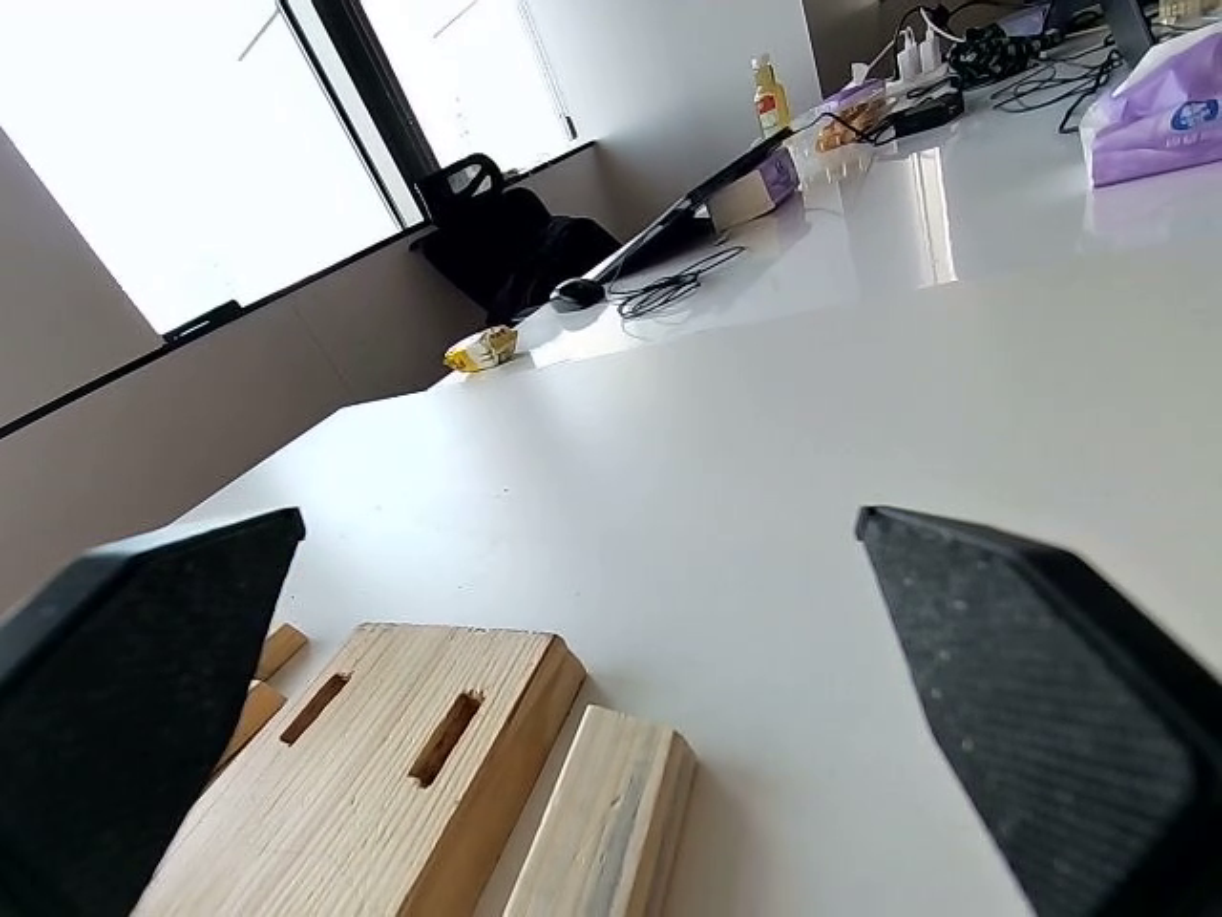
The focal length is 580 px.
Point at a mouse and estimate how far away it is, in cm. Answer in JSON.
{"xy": [575, 295], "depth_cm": 83.6}
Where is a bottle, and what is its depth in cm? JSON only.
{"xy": [770, 94], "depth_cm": 127.8}
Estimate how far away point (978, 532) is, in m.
0.066
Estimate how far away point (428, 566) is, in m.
0.383
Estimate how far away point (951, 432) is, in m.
0.276
